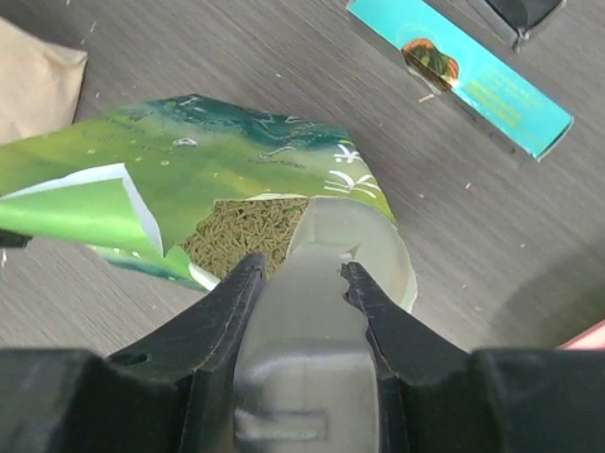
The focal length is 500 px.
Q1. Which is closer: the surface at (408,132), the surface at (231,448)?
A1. Closer: the surface at (231,448)

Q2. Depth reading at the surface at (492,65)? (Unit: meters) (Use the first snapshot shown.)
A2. Close to 0.359 m.

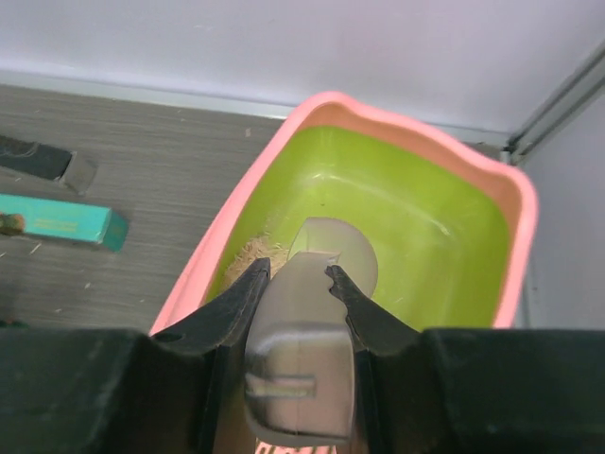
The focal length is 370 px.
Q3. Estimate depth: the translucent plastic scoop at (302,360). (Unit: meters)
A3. Approximately 0.079 m.

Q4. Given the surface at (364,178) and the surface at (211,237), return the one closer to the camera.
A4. The surface at (211,237), it seems.

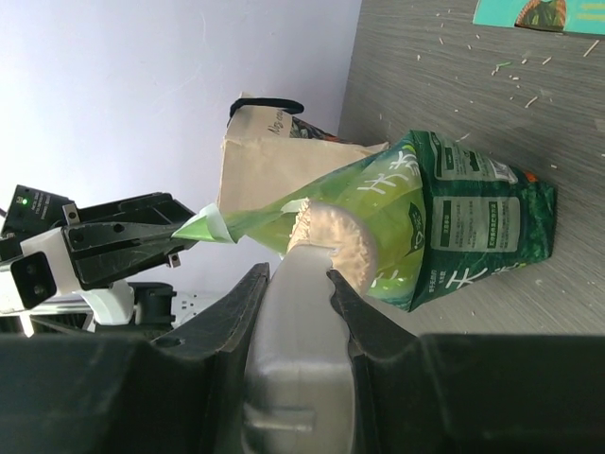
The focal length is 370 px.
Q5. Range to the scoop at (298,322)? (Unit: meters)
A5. The scoop at (298,322) sits about 0.094 m away.

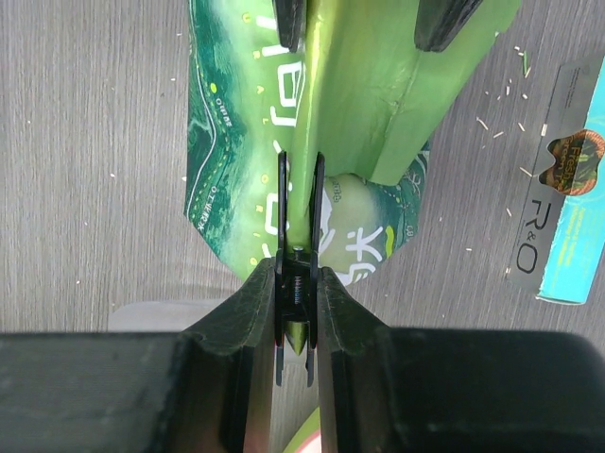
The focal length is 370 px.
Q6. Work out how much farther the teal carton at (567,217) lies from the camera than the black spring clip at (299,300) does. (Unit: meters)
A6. Roughly 0.141 m farther from the camera.

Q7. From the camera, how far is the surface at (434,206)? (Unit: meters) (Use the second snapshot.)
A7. Roughly 0.447 m from the viewpoint.

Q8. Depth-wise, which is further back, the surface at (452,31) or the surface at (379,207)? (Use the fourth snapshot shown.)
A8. The surface at (379,207) is deeper.

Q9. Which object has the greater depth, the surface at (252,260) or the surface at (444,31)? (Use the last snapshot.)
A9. The surface at (252,260) is farther.

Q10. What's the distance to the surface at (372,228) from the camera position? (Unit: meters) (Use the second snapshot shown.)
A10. Roughly 0.454 m from the viewpoint.

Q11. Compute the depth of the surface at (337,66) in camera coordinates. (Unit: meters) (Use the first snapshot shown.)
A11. 0.429 m.

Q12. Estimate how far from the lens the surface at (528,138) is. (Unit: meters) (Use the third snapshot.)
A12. Estimated at 0.328 m.

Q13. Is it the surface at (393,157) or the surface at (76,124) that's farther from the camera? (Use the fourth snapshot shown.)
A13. The surface at (76,124).

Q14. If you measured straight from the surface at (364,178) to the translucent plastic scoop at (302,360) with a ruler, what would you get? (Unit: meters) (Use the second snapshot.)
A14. Close to 0.403 m.

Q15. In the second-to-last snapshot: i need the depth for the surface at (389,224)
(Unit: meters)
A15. It's about 0.251 m away.

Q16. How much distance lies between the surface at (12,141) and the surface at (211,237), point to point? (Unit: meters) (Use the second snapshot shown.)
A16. They're about 0.307 m apart.

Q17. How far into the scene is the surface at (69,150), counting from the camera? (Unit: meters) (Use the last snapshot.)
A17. I'd say 0.307 m.

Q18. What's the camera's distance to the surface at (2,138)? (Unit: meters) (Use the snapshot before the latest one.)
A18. 0.764 m.

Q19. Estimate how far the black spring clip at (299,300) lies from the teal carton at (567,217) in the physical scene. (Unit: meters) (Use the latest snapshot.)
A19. Best guess: 0.248 m.

